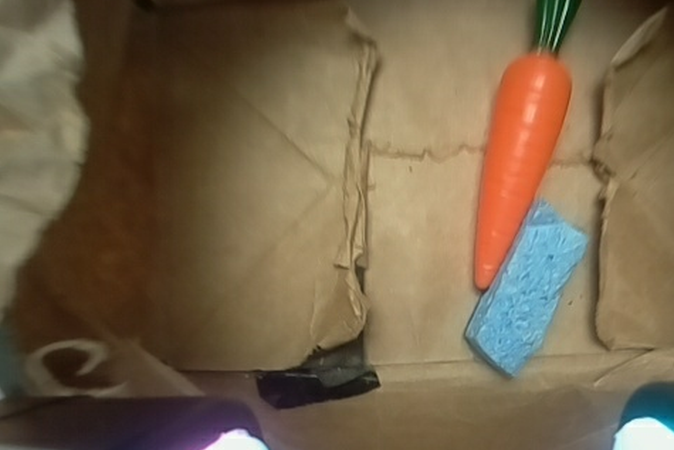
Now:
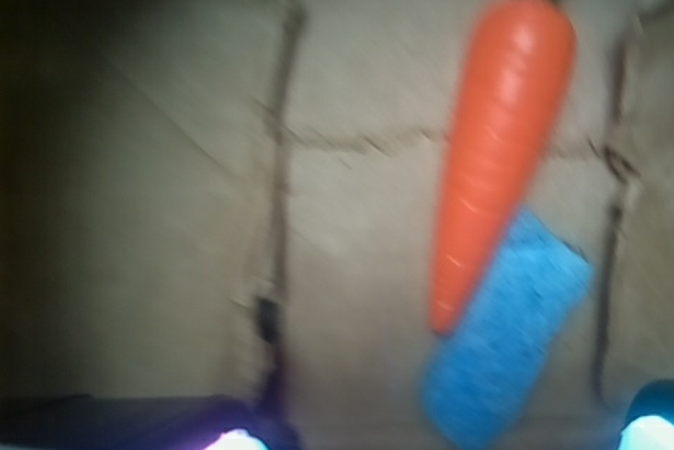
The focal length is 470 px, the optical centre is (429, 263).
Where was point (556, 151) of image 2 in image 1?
[558, 160]
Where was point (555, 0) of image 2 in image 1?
[556, 56]
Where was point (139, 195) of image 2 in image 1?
[255, 189]
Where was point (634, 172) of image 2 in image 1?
[611, 175]
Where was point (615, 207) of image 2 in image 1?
[600, 198]
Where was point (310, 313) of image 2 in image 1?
[384, 276]
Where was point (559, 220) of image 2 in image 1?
[561, 208]
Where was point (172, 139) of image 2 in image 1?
[282, 149]
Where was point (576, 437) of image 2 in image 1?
[578, 366]
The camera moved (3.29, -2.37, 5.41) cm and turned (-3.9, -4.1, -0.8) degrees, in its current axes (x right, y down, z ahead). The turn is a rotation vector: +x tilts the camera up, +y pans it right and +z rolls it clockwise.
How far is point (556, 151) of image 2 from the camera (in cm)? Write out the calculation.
Same point in image 1: (558, 160)
Lens distortion: small
With the camera's turn undone = (558, 160) rotated by (3.9, 4.1, 0.8) degrees = (599, 125)
Disparity in x = 599 - 556 = 43 px
Pixels from centre = 599 - 429 = 170 px
Depth = (focal length * move right - pixels from centre * move ahead) / disparity = (470 * 3.29 - 170 * 5.41) / 43 = (1546.3 - 919.7) / 43 = 626.6 / 43 = 14.6 cm
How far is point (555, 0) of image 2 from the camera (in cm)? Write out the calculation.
Same point in image 1: (556, 56)
Lens distortion: too large to triangulate
Depth by eye ~ 13.6 cm
